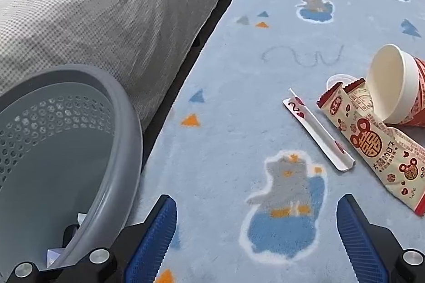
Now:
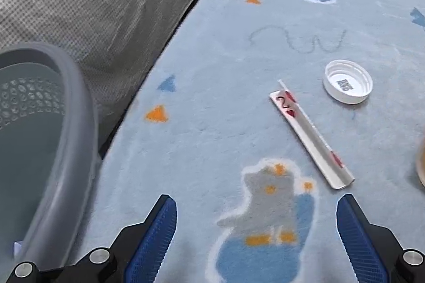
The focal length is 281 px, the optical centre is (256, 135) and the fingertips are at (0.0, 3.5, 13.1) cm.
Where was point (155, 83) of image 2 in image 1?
[187, 96]
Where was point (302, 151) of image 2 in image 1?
[311, 143]
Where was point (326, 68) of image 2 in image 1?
[328, 78]
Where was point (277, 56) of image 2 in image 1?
[286, 71]
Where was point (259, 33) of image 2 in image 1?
[270, 52]
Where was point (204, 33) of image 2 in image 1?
[224, 54]
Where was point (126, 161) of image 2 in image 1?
[169, 158]
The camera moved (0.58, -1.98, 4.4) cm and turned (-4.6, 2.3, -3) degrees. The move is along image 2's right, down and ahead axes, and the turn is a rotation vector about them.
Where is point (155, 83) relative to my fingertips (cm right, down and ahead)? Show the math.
Match in image 1: (187, 96)
Lens distortion: too large to triangulate
Estimated depth ≈ 20.5 cm
Right of the camera ≈ -7.8 cm
Down from the camera ≈ -4.0 cm
From the fingertips = (right, down, depth) - fingertips = (-7.8, -4.0, 20.5) - (0.0, 3.5, 13.1) = (-7.8, -7.5, 7.4) cm
Is that point where the fingertips would close? no
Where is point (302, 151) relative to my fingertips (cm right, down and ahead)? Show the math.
Match in image 1: (311, 143)
Lens distortion: small
Without the rotation = (311, 143) rotated by (4.6, -2.3, 3) degrees = (299, 123)
Parallax in y = 123 - 151 = -28 px
Pixels from centre = 123 - 135 = -12 px
Depth = (focal length × move down - pixels from centre × move ahead) / parallax = (281 × (-1.98) - (-12) × 4.4) / (-28) = (-556.38 - (-52.8)) / (-28) = -503.58 / (-28) = 18.0 cm
Right of the camera = (x - centre x) × depth / focal length = (302 - 256) × 18.0 / 281 = 2.9 cm
Down from the camera = (y - centre y) × depth / focal length = (151 - 135) × 18.0 / 281 = 1.0 cm
From the fingertips = (right, down, depth) - fingertips = (2.9, 1.0, 18.0) - (0.0, 3.5, 13.1) = (2.9, -2.5, 4.9) cm
Is that point where the fingertips would close? no
